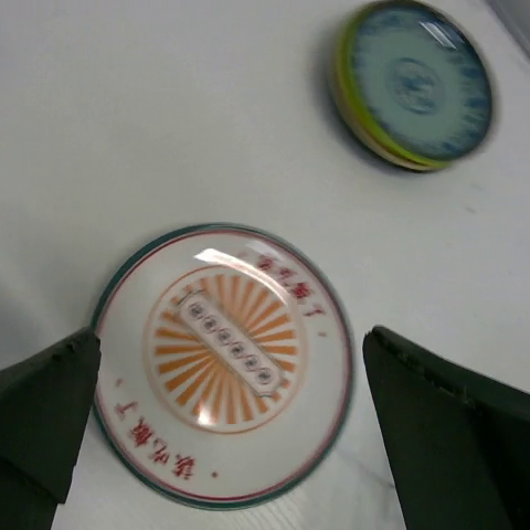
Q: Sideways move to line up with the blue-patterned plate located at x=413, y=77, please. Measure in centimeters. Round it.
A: Right 15 centimeters.
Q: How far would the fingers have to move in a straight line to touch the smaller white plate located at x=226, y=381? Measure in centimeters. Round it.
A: Roughly 15 centimeters.
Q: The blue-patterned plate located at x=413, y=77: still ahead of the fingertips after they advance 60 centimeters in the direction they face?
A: No.
